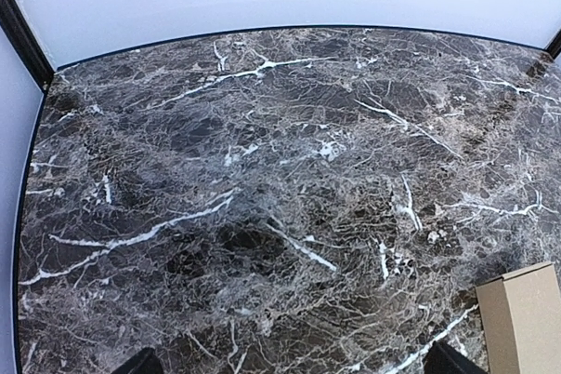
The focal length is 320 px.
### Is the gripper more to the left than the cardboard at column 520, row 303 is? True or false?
True

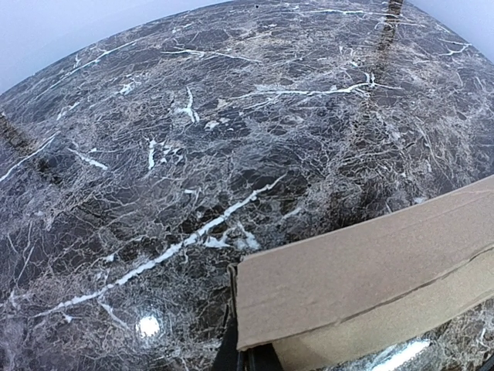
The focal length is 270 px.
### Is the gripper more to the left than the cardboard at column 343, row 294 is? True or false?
True

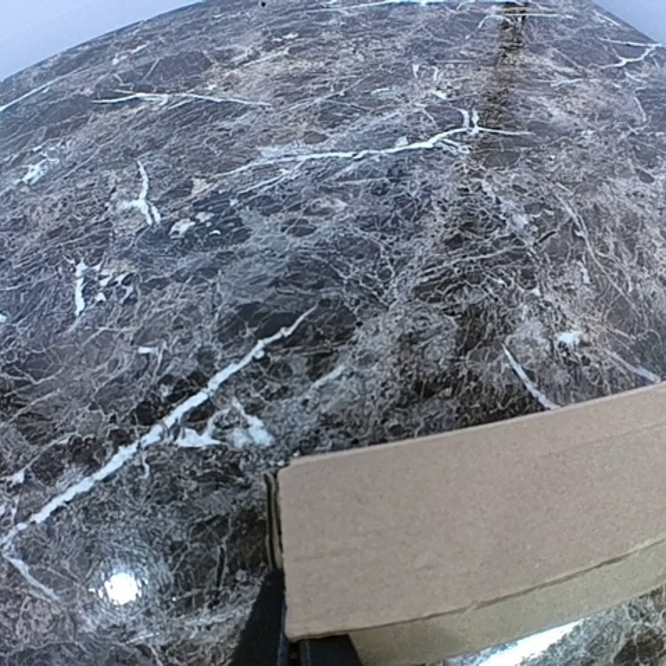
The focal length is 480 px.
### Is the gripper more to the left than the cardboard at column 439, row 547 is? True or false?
True

